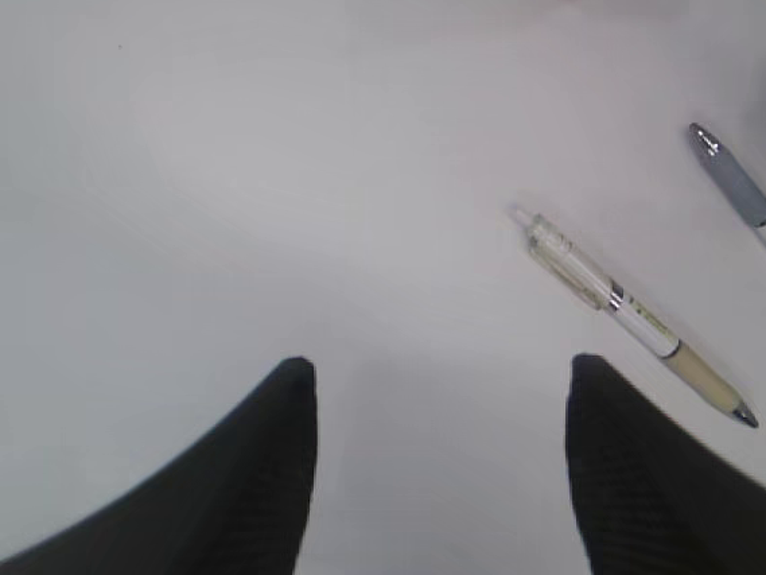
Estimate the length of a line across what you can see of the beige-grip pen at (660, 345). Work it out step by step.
Real size ≈ 14.6 cm
Edge pixels: (514, 215), (752, 427)
Size in the image = √((752 − 514)² + (427 − 215)²) = 319 px
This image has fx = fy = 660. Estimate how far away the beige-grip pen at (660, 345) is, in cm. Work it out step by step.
Depth = focal length × real size / size in the image = 660 × 14.6 / 319 = 30.2 cm
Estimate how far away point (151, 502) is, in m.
0.07
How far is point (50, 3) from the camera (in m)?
0.26
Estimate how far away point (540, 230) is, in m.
0.29
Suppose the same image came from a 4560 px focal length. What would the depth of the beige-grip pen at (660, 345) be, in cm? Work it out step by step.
Depth = focal length × real size / size in the image = 4560 × 14.6 / 319 = 208.7 cm
